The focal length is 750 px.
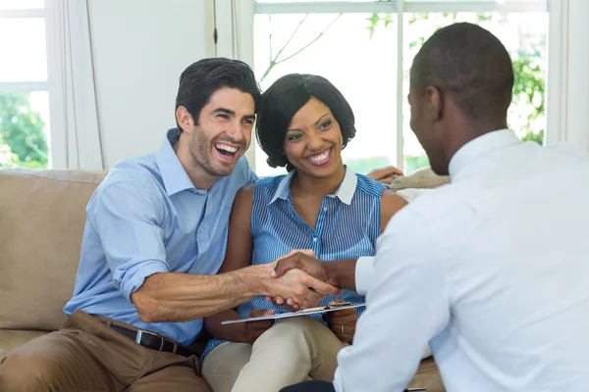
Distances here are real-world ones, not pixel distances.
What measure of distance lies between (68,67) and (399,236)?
8.52 ft

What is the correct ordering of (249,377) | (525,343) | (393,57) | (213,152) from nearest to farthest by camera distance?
(525,343) < (249,377) < (213,152) < (393,57)

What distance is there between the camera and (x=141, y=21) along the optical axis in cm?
336

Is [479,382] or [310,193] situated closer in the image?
[479,382]

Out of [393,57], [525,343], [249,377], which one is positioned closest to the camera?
[525,343]

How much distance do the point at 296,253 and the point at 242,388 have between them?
1.36 ft

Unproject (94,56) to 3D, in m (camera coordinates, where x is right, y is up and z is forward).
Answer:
(-0.90, 0.63, 3.36)

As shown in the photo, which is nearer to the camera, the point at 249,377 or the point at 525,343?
the point at 525,343

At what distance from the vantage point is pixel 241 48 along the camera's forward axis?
11.3ft

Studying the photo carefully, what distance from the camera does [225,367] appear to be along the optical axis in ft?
6.87

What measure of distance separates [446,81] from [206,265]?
3.83 ft

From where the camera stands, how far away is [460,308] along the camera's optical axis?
1.18 meters

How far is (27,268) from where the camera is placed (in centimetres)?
251

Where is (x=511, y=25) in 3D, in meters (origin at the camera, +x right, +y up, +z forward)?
(1.04, 0.82, 3.58)

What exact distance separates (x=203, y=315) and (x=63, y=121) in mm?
1799

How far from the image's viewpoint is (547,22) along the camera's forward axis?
361 centimetres

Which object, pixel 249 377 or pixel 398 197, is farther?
pixel 398 197

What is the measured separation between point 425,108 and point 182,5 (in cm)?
229

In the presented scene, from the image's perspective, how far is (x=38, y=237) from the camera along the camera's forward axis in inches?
99.2

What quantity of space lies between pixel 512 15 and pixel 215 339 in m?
2.26

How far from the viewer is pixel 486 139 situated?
125cm

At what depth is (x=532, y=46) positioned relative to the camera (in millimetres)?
3604

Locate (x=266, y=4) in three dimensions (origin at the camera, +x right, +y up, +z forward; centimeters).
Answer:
(-13, 91, 352)
